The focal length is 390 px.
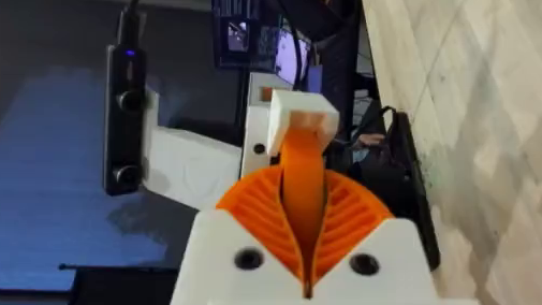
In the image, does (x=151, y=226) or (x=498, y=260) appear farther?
(x=151, y=226)

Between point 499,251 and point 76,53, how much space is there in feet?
8.57

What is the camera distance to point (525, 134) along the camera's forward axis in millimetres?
264

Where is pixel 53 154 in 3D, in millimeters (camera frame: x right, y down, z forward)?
(-1131, 8, 2127)

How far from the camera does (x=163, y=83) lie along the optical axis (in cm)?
248.8

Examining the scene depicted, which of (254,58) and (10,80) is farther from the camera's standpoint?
(10,80)

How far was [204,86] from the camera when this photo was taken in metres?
2.51

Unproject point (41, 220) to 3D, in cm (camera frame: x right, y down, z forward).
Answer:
(-110.5, 33.0, 197.5)

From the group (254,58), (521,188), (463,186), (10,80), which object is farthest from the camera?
(10,80)

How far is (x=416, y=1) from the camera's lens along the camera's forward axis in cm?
46.9

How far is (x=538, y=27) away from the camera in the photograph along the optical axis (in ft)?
0.85

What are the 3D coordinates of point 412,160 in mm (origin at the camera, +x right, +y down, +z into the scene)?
(159, 9, 431)

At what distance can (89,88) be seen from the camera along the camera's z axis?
2334 mm

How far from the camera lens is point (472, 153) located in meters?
0.33

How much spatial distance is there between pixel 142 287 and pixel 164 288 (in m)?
0.08

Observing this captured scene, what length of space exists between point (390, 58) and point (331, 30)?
34.9cm

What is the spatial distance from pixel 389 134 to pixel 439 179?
0.12 m

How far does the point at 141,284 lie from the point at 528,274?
1435mm

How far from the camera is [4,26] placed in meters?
2.44

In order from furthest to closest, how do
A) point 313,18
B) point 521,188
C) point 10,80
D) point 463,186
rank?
point 10,80
point 313,18
point 463,186
point 521,188

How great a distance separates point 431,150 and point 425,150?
0.02m

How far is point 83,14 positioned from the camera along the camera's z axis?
2.56m

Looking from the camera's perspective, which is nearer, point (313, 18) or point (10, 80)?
point (313, 18)
